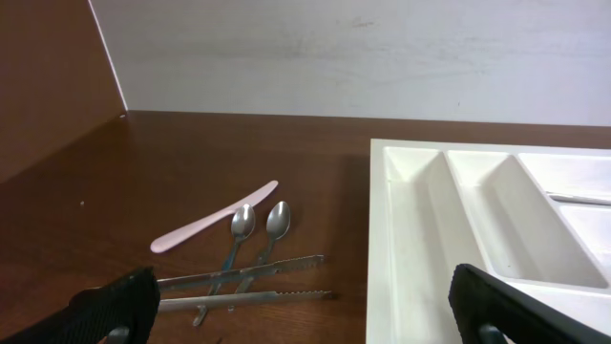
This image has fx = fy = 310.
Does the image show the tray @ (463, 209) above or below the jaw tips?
Above

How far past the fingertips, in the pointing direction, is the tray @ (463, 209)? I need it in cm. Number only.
19

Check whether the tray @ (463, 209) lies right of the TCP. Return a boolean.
True

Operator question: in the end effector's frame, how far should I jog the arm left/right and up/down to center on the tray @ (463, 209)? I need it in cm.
right 15, then down 9

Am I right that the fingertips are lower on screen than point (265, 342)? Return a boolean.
False

